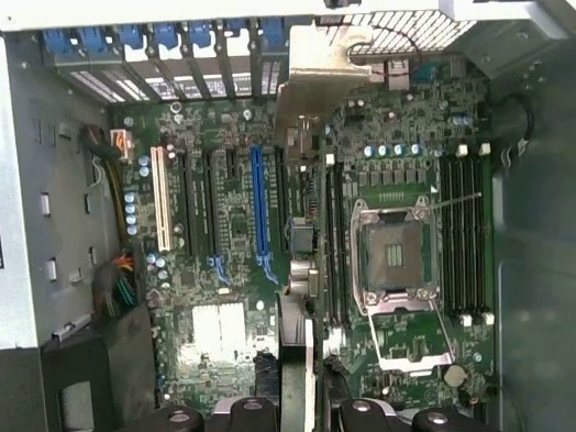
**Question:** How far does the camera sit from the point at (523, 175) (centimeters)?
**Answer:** Around 34.5 cm.

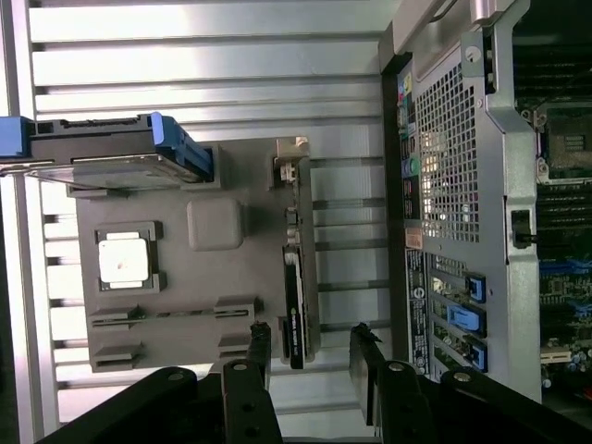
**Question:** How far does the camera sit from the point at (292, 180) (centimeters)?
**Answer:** Around 26.4 cm.

